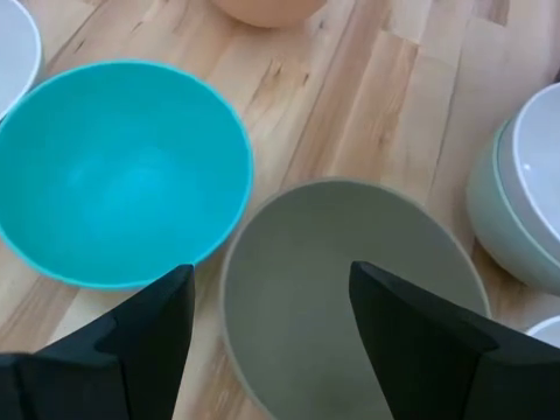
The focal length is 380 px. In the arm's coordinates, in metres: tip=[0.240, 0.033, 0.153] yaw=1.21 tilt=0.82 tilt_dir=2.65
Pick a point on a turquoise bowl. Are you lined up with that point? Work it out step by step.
Turquoise bowl: at (119, 167)
Where the gripper would land if it went straight down: (231, 332)
Offset right in the image ≈ -0.079 m
Offset up in the image ≈ 0.123 m
Image right, in the arm's axes = (cos(yaw), sin(yaw)) = (cos(1.21), sin(1.21)) = (0.353, 0.936)
Image up, in the arm's axes = (-sin(yaw), cos(yaw)) = (-0.936, 0.353)
Move = offset right · image right + offset up · image up = -0.079 · (0.353, 0.936) + 0.123 · (-0.936, 0.353) = (-0.143, -0.031) m
Goal = tip + move = (0.240, 0.033) + (-0.143, -0.031) = (0.097, 0.002) m
Distance to move = √((-0.143)² + (-0.031)²) = 0.146 m
Lined up (within 0.02 m)? 0.146 ≥ 0.02, so no
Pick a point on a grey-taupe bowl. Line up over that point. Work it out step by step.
Grey-taupe bowl: at (334, 222)
Where the gripper would land if it went straight down: (231, 332)
Offset right in the image ≈ 0.070 m
Offset up in the image ≈ 0.075 m
Image right, in the arm's axes = (cos(yaw), sin(yaw)) = (cos(1.21), sin(1.21)) = (0.353, 0.936)
Image up, in the arm's axes = (-sin(yaw), cos(yaw)) = (-0.936, 0.353)
Move = offset right · image right + offset up · image up = 0.070 · (0.353, 0.936) + 0.075 · (-0.936, 0.353) = (-0.045, 0.092) m
Goal = tip + move = (0.240, 0.033) + (-0.045, 0.092) = (0.195, 0.125) m
Distance to move = √((-0.045)² + 0.092²) = 0.102 m
Lined up before moving (within 0.02 m)? 0.102 ≥ 0.02, so no
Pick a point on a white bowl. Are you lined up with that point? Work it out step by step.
White bowl: at (552, 146)
Where the gripper would land if it went straight down: (231, 332)
Offset right in the image ≈ 0.253 m
Offset up in the image ≈ 0.146 m
Image right, in the arm's axes = (cos(yaw), sin(yaw)) = (cos(1.21), sin(1.21)) = (0.353, 0.936)
Image up, in the arm's axes = (-sin(yaw), cos(yaw)) = (-0.936, 0.353)
Move = offset right · image right + offset up · image up = 0.253 · (0.353, 0.936) + 0.146 · (-0.936, 0.353) = (-0.047, 0.288) m
Goal = tip + move = (0.240, 0.033) + (-0.047, 0.288) = (0.193, 0.321) m
Distance to move = √((-0.047)² + 0.288²) = 0.292 m
Lined up (within 0.02 m)? 0.292 ≥ 0.02, so no
